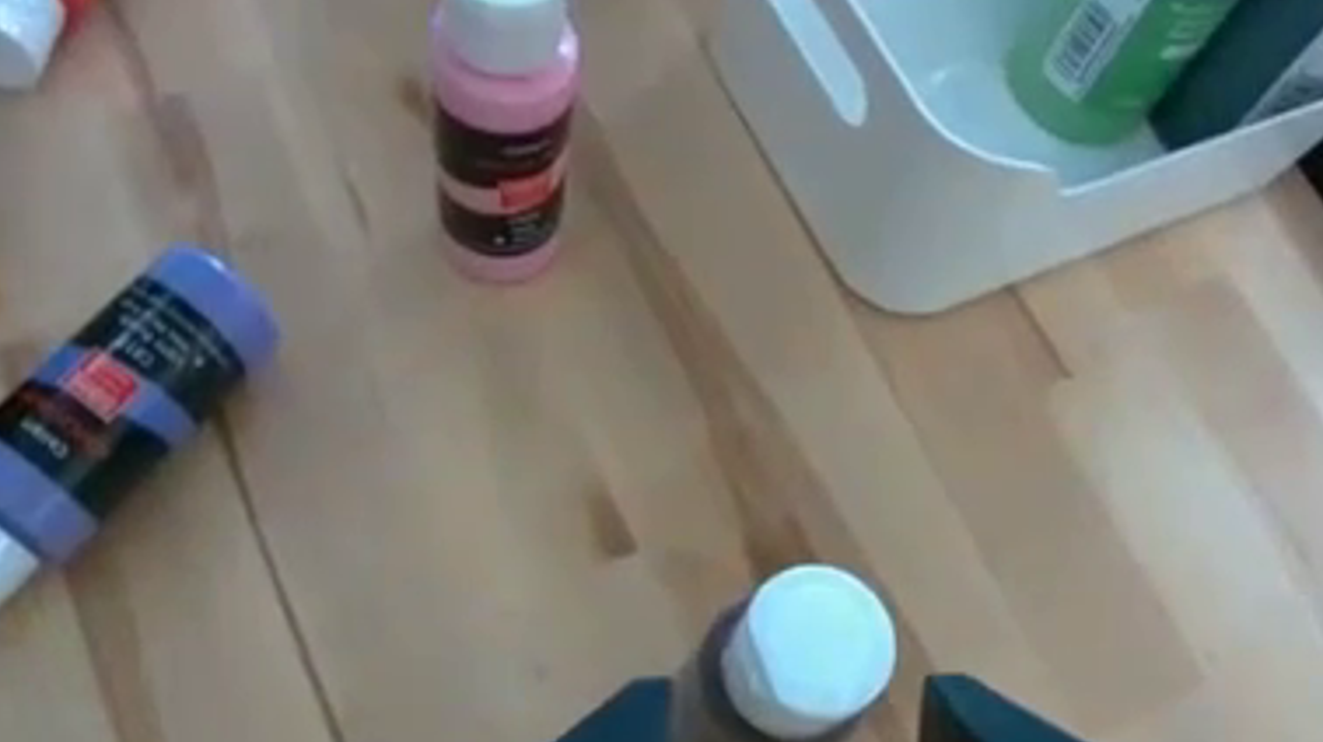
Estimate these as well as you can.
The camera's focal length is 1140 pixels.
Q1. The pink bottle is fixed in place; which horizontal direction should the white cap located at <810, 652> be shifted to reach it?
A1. Left

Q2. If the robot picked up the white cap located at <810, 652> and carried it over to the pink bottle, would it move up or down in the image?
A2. Up

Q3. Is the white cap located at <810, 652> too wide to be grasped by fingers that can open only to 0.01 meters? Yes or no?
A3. Yes

